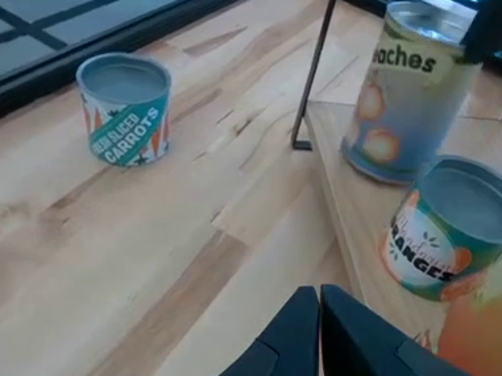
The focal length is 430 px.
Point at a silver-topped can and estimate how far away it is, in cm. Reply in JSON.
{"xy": [419, 81], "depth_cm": 23.7}
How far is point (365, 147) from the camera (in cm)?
28.6
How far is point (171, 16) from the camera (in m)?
0.466
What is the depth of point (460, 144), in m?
0.365
